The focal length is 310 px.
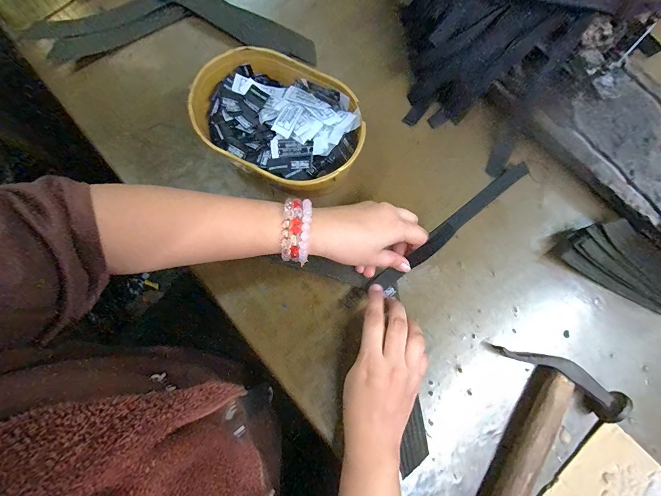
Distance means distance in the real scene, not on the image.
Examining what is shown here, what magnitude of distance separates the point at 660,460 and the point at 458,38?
0.48m

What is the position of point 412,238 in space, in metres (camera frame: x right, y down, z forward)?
(0.082, -0.009, 0.313)

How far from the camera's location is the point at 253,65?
1.143ft

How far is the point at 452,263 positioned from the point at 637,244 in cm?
19.3

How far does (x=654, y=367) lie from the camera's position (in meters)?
0.33

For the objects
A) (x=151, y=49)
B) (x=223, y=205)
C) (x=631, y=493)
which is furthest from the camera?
(x=151, y=49)

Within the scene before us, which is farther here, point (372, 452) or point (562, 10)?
point (562, 10)

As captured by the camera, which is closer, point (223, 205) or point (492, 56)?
point (223, 205)

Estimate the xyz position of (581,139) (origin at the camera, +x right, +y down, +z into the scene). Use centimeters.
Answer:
(27.4, -11.9, 34.3)

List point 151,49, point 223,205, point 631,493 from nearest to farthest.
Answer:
1. point 223,205
2. point 631,493
3. point 151,49

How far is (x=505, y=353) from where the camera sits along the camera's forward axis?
13.10 inches

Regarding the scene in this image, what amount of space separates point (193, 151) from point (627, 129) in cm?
49.7

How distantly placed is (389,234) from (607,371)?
278 mm

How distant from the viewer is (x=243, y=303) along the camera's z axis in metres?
0.35

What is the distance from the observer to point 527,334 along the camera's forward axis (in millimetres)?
339

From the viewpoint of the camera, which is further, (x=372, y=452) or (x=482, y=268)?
(x=482, y=268)

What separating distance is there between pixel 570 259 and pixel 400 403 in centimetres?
24.5

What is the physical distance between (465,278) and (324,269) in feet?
0.51

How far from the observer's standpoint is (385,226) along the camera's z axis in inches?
11.64

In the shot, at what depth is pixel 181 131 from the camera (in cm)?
39.5

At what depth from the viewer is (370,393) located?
285 mm

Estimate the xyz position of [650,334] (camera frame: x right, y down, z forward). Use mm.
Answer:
(350, 94, 343)

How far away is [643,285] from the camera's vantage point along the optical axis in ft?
1.12
